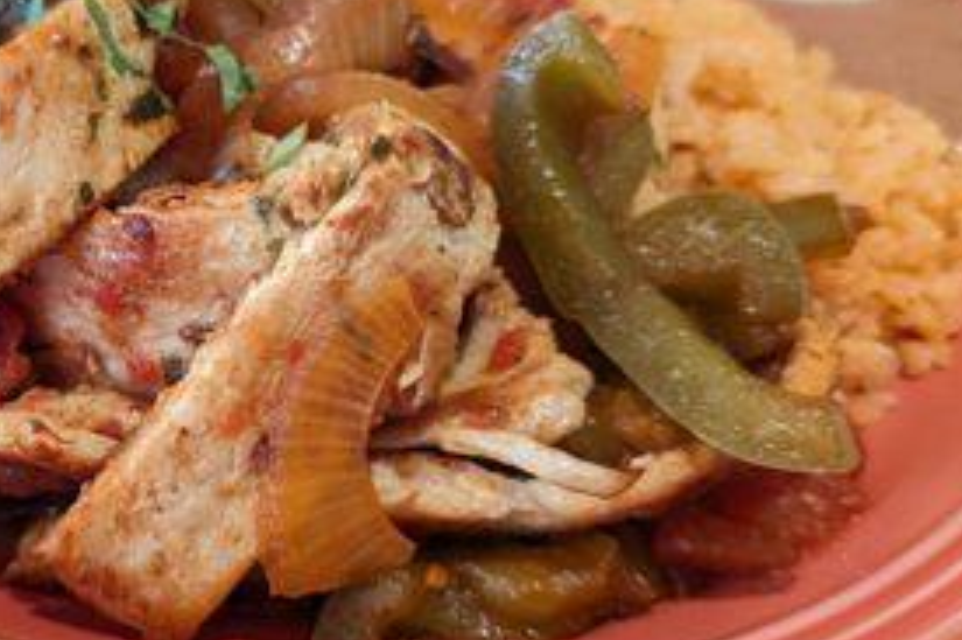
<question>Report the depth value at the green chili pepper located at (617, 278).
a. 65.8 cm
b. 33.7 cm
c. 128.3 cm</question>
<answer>b.</answer>
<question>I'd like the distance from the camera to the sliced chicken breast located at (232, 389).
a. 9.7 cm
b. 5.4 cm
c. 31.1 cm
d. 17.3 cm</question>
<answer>c.</answer>
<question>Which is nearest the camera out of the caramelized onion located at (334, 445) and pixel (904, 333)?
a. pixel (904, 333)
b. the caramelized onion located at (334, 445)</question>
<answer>b.</answer>
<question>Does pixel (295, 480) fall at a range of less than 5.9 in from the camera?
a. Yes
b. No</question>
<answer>b.</answer>
